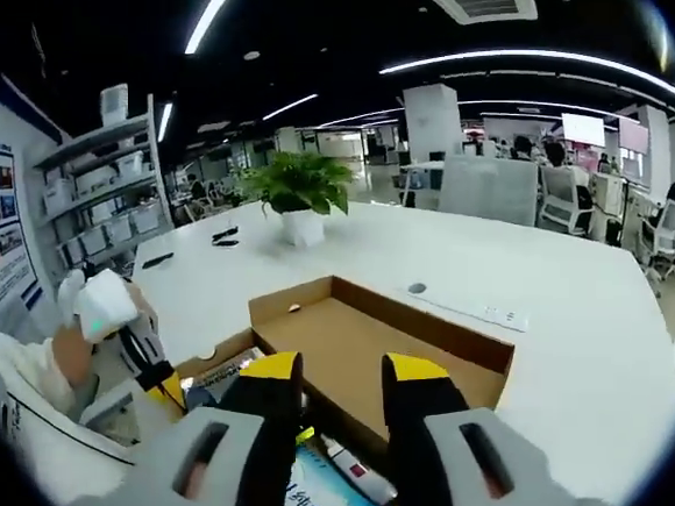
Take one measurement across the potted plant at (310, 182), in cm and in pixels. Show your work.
Actual size ~ 24.5 cm
Edge pixels: (277, 211), (335, 161)
Size in pixels = sqrt((335 - 277)**2 + (211 - 161)**2) = 77 px
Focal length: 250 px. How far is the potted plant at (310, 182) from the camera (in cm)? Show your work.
Distance from the camera = focal length * actual size / size in pixels = 250 * 24.5 / 77 = 79.5 cm
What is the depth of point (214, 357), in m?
0.272
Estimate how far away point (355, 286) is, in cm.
37.2
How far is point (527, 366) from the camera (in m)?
0.245
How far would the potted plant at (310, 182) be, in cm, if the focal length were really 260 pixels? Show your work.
Distance from the camera = focal length * actual size / size in pixels = 260 * 24.5 / 77 = 82.7 cm
